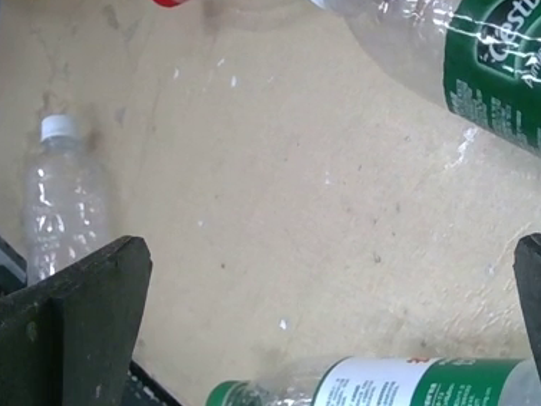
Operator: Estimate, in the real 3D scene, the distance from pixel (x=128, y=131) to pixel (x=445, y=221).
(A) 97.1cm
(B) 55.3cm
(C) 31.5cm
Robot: (C) 31.5cm
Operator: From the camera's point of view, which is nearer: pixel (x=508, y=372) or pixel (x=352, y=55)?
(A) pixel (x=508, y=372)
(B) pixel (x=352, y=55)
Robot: (A) pixel (x=508, y=372)
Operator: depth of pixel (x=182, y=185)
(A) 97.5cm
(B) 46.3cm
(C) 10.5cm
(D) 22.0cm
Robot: (B) 46.3cm
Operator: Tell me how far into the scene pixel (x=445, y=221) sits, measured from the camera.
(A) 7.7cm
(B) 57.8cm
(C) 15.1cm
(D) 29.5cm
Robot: (D) 29.5cm
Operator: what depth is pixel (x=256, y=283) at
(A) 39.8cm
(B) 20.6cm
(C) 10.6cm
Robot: (A) 39.8cm
